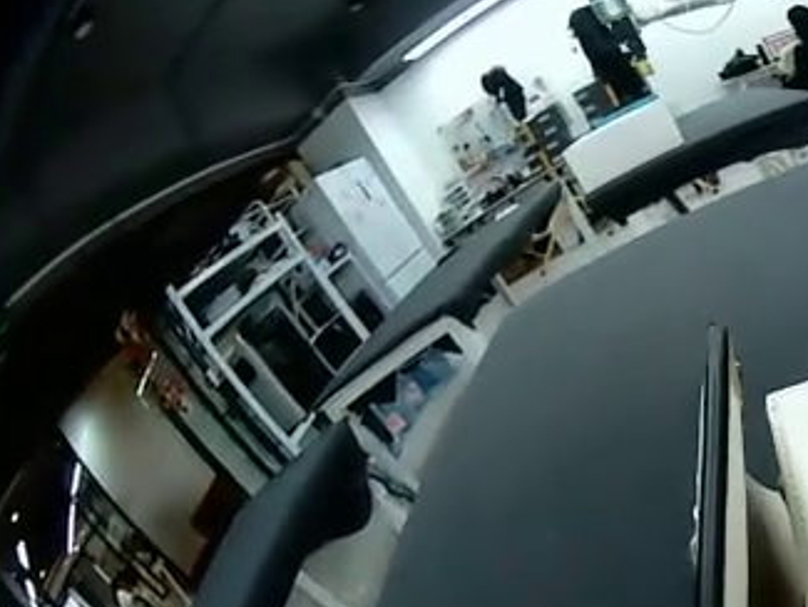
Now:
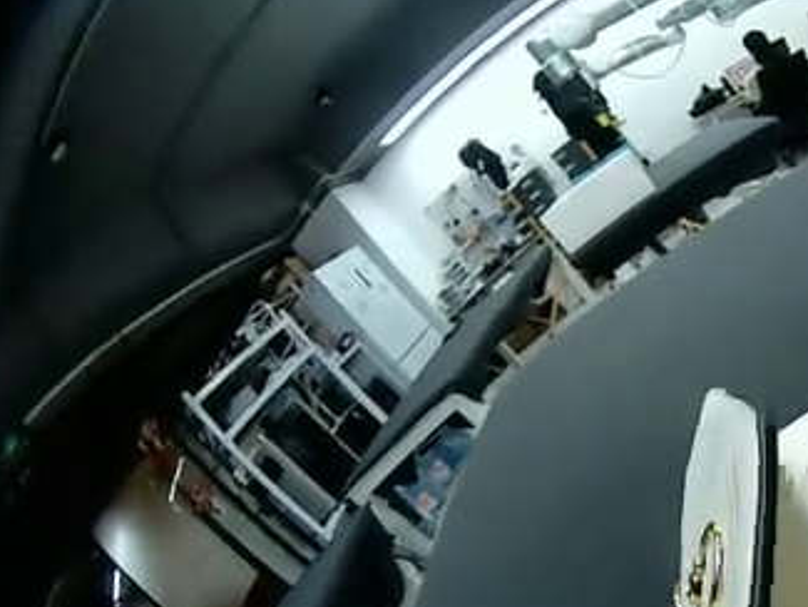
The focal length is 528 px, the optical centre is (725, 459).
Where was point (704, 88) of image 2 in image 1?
[739, 52]
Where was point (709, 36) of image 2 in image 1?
[759, 2]
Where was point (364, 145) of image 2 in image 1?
[387, 57]
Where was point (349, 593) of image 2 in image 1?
[315, 511]
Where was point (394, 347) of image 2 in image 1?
[384, 262]
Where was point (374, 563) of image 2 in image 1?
[344, 482]
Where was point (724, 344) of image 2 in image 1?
[769, 315]
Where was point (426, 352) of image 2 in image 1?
[417, 271]
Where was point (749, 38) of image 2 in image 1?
[794, 12]
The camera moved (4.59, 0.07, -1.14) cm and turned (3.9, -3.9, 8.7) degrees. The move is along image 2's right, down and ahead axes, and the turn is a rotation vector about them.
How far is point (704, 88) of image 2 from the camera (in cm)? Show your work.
Same point in image 1: (739, 52)
Lens distortion: too large to triangulate
Depth ~ 409.8 cm
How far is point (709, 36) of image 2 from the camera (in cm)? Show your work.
Same point in image 1: (759, 2)
Lens distortion: too large to triangulate
Depth ~ 375.4 cm
